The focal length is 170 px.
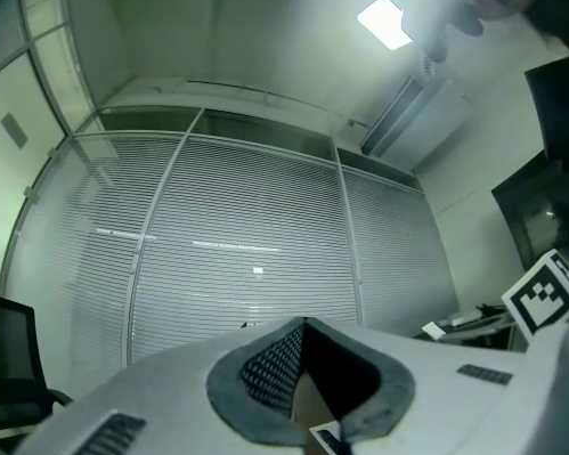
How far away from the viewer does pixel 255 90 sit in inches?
69.88

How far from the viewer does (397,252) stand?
1240mm

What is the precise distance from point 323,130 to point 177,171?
4.848ft

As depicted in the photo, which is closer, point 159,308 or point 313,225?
point 159,308

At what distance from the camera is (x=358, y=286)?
1.024 m

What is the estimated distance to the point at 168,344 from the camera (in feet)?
2.170

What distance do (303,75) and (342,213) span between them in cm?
174.9

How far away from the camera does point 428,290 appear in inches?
45.51

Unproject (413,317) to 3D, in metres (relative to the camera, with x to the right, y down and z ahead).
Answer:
(0.977, 0.700, 1.015)

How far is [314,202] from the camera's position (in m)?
1.243

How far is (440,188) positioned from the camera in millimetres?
1556

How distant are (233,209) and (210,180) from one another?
0.272 meters

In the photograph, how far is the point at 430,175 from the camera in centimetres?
170.7

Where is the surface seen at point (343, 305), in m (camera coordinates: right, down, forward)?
(0.359, 0.482, 0.964)

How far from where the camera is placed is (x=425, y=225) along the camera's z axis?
1507 mm

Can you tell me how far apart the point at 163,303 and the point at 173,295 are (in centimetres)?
6.8

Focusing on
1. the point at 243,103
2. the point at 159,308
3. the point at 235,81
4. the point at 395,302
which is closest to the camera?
the point at 159,308

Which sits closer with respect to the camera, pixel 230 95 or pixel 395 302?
pixel 395 302

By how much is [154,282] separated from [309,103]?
2427mm

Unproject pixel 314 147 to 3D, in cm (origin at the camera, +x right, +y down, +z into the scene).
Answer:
(27.5, -77.3, 155.6)

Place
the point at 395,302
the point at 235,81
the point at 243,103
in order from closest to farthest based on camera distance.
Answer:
1. the point at 395,302
2. the point at 243,103
3. the point at 235,81

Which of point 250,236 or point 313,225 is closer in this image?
point 250,236

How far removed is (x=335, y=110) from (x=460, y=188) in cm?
183.2
